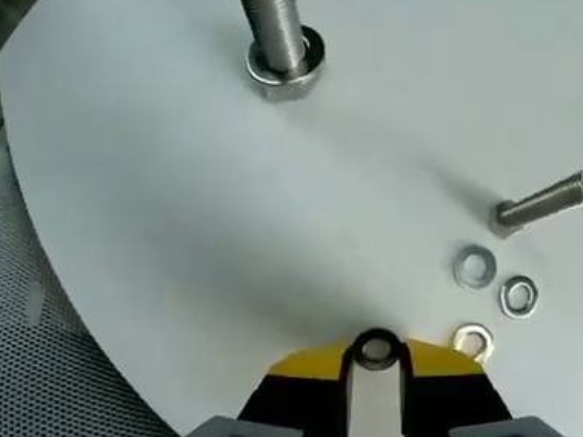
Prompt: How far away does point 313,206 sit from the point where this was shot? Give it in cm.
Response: 13.2

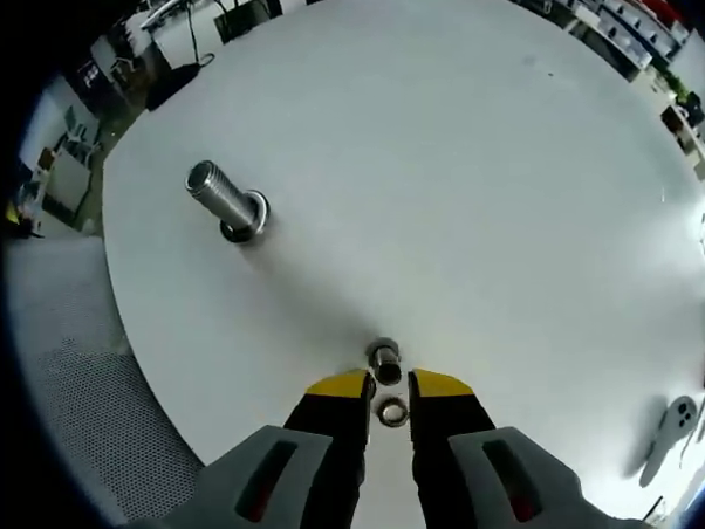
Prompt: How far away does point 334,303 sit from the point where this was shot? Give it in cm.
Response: 14.2

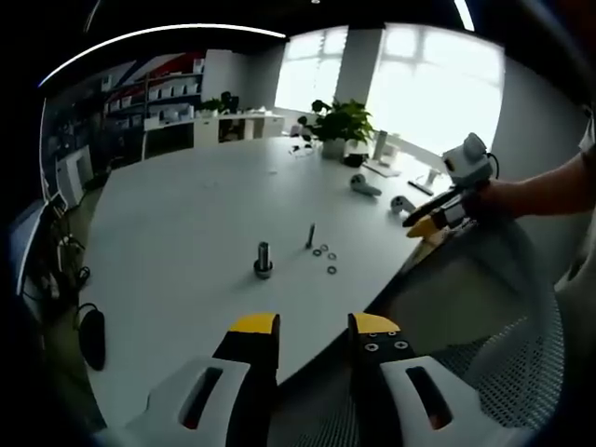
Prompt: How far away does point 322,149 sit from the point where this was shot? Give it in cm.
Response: 106.2

